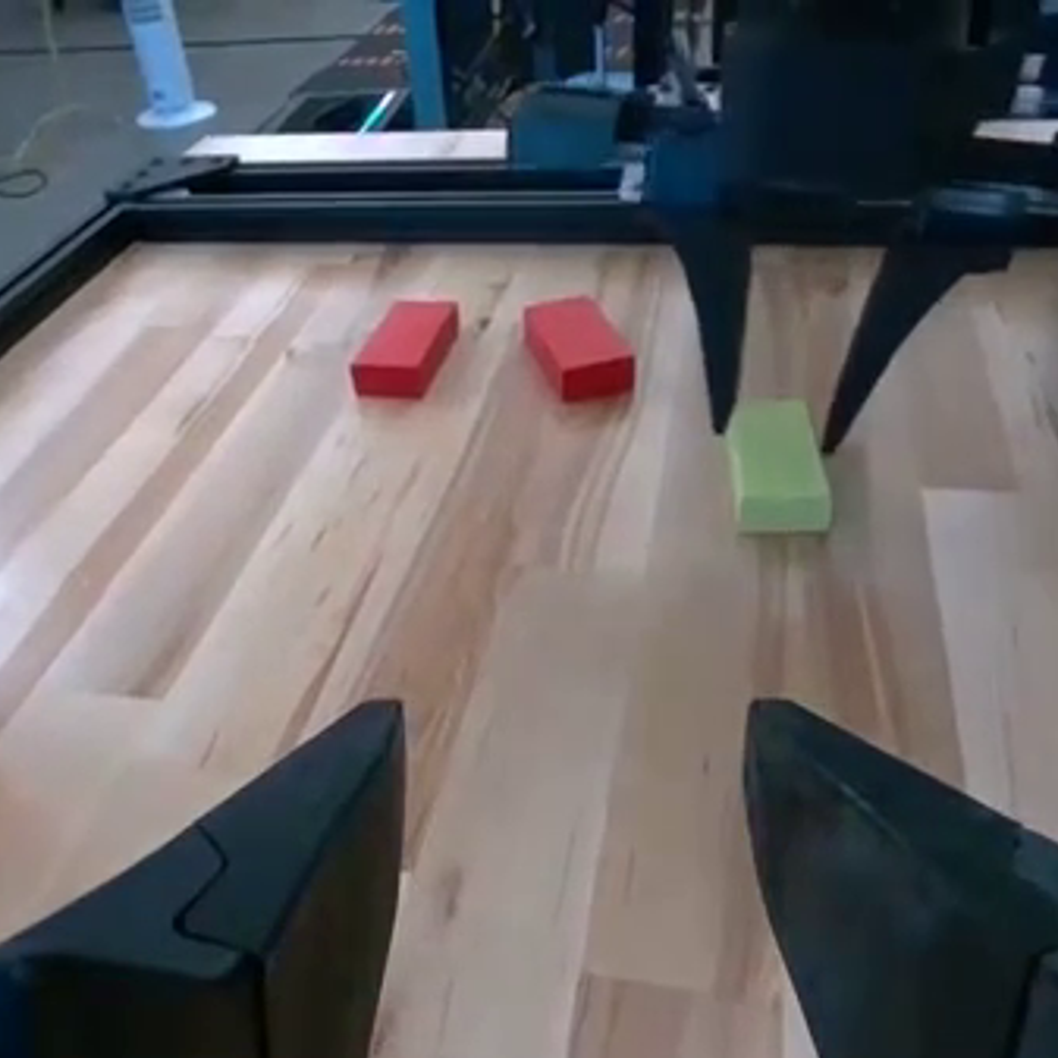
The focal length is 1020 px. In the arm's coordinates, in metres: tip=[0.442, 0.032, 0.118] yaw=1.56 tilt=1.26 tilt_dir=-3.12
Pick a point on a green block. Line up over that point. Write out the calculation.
Green block: at (777, 466)
Where the gripper would land: below the image
Offset right in the image ~ 0.073 m
Offset up in the image ~ 0.217 m
Image right, in the arm's axes = (cos(yaw), sin(yaw)) = (cos(1.56), sin(1.56)) = (0.011, 1.000)
Image up, in the arm's axes = (-sin(yaw), cos(yaw)) = (-1.000, 0.011)
Move = offset right * image right + offset up * image up = 0.073 * (0.011, 1.000) + 0.217 * (-1.000, 0.011) = (-0.216, 0.075) m
New position = tip + move = (0.442, 0.032) + (-0.216, 0.075) = (0.226, 0.107) m
Distance to move = sqrt((-0.216)**2 + 0.075**2) = 0.229 m
Lined up already (within 0.02 m)? 0.229 >= 0.02, so no
